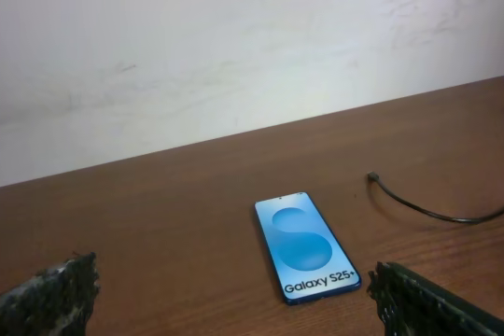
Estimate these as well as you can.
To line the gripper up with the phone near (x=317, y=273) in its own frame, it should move 76mm to the right and 150mm down.
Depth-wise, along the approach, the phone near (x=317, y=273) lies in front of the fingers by 150mm.
